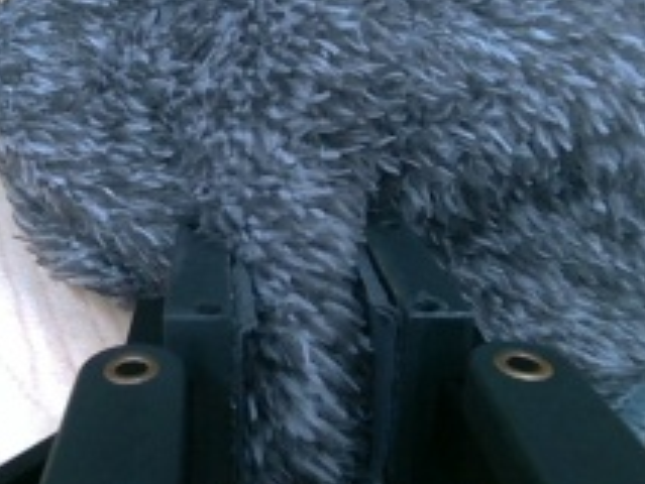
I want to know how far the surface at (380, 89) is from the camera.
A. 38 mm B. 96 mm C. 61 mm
B.
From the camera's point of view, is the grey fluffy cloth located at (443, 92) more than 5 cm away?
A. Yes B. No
A.
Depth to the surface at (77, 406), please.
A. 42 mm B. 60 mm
B.
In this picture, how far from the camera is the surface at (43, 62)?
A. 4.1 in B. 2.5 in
A.
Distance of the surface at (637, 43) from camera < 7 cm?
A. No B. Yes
A.
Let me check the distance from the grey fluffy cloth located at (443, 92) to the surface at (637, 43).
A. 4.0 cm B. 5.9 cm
A.
